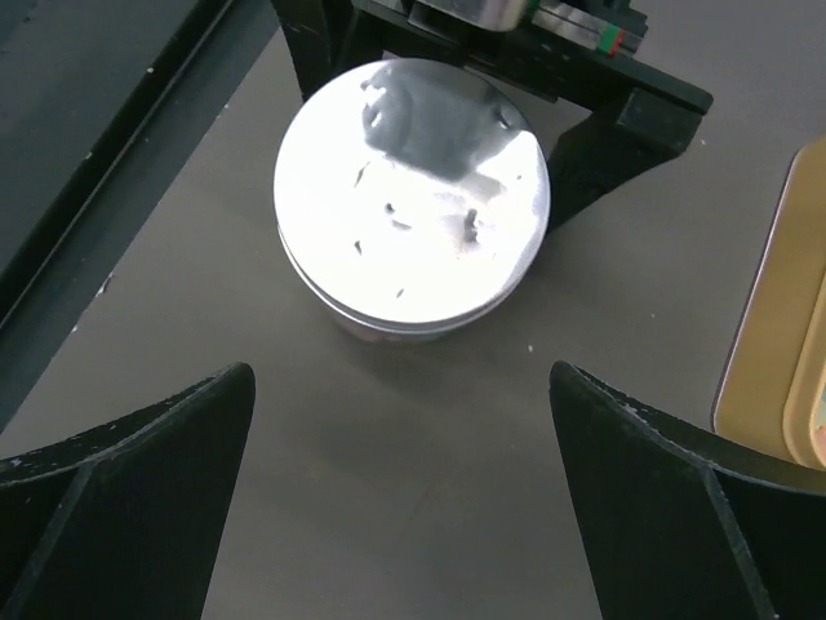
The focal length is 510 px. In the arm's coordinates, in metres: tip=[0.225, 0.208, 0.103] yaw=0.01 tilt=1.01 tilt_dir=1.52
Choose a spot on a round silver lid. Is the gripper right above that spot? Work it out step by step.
Round silver lid: at (411, 186)
Where the gripper would land: (385, 382)
Error right in the picture ≈ 0.003 m
Error up in the picture ≈ 0.059 m
Picture right, in the arm's axes = (cos(yaw), sin(yaw)) = (cos(0.01), sin(0.01)) = (1.000, 0.010)
Picture up, in the arm's axes = (-sin(yaw), cos(yaw)) = (-0.010, 1.000)
Move = error right * picture right + error up * picture up = 0.003 * (1.000, 0.010) + 0.059 * (-0.010, 1.000) = (0.002, 0.059) m
Target = tip + move = (0.225, 0.208) + (0.002, 0.059) = (0.227, 0.267) m
Length of the move = sqrt(0.002^2 + 0.059^2) = 0.059 m
Lined up (within 0.02 m)? 0.059 >= 0.02, so no
